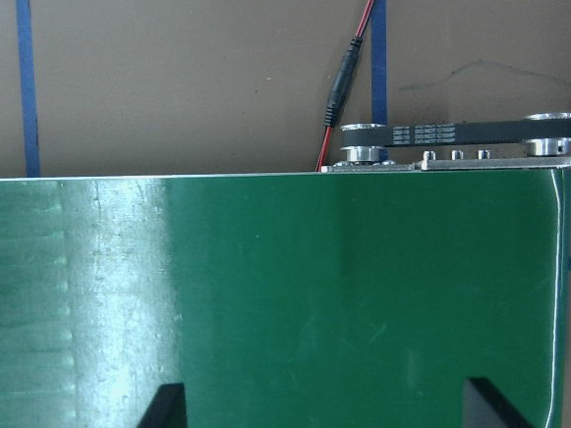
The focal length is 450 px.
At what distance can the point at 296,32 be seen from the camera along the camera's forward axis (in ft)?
1.00

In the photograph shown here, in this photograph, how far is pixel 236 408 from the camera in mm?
258

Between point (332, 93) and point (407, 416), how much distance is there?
20.3 cm

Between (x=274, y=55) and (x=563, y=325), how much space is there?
24.0 cm

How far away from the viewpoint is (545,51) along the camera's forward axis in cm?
29.7

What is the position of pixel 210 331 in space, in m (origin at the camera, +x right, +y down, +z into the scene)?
(-0.042, 0.067, 0.257)

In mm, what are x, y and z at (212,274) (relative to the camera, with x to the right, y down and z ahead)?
(-41, 34, 255)

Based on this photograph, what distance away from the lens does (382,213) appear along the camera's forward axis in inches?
9.66

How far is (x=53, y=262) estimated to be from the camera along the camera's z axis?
26.1 centimetres

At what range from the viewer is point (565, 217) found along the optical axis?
0.24m

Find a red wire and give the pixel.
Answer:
[366,16]

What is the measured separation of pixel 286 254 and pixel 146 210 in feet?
0.27

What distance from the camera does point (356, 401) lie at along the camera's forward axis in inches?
9.95

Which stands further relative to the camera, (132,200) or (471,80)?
(471,80)

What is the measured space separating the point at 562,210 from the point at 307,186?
0.447 ft

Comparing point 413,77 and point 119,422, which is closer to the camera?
point 119,422

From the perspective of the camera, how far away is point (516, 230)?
0.24m
